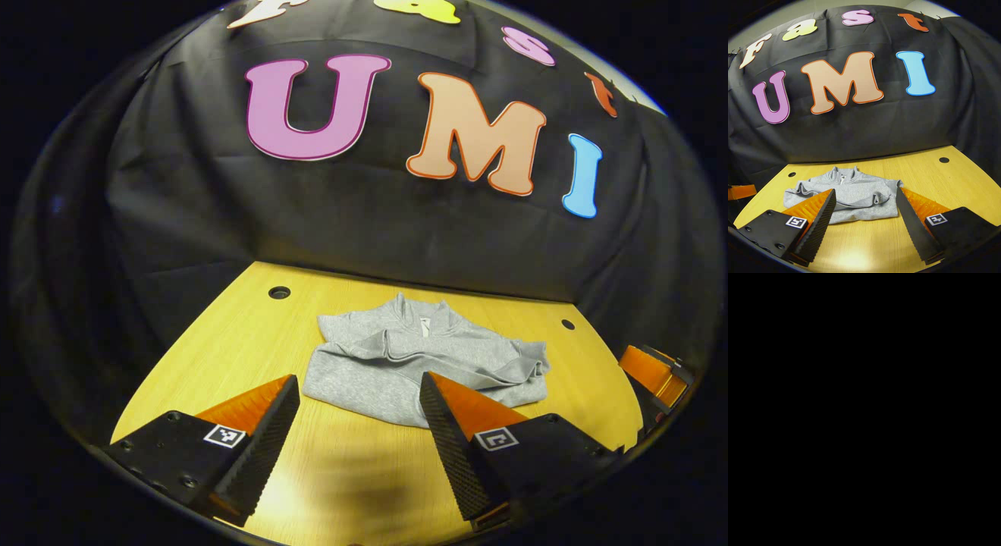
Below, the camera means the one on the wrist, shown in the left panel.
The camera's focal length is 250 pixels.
what's the real distance the table at (234,341) to the garment at (410,360)
In cm, please.
31.6
depth check: the spot at pixel (252,343) vs the spot at pixel (397,175), which is farther
spot at pixel (397,175)
How far into the scene is the table at (234,341), counting from the camera? In cm, please.
38.9
Please determine how far apart the spot at pixel (199,428) and the spot at pixel (252,343) are. In cm, please.
37.0
